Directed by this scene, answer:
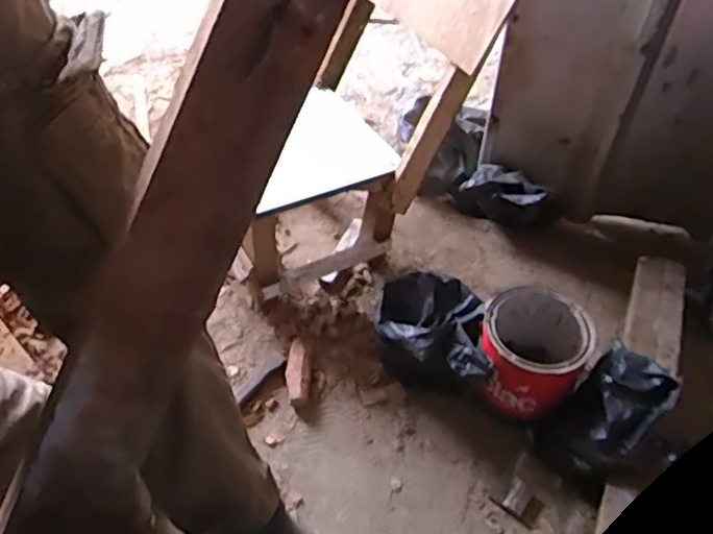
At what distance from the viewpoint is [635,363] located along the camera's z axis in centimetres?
86.5

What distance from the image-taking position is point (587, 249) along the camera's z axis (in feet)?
4.04

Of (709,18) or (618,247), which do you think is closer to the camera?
(709,18)

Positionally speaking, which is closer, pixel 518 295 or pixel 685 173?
pixel 518 295

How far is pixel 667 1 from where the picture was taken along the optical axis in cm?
94.2

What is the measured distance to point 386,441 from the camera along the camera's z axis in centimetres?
94.5

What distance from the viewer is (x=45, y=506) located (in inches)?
14.06

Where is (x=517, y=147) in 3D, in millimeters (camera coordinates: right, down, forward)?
(318, -236, 1247)

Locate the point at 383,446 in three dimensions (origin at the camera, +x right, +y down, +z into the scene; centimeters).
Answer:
(4.0, 26.7, 94.0)

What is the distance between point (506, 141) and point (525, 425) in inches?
22.68

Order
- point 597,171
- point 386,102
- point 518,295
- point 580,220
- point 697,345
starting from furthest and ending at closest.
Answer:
1. point 386,102
2. point 580,220
3. point 597,171
4. point 697,345
5. point 518,295

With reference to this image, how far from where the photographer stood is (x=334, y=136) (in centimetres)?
104.9

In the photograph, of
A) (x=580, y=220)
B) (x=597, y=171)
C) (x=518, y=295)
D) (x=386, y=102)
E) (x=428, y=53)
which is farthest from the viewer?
(x=428, y=53)

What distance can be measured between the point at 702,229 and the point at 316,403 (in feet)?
2.71

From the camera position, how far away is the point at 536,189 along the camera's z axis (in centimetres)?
113.2

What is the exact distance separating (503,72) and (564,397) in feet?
1.92

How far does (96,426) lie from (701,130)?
44.88 inches

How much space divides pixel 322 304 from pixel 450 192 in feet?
1.28

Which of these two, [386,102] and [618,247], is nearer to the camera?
[618,247]

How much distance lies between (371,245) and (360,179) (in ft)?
0.48

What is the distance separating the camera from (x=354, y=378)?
1001 mm

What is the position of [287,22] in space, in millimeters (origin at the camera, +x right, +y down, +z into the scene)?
(-35, -125, 323)

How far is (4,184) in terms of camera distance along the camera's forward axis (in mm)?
398
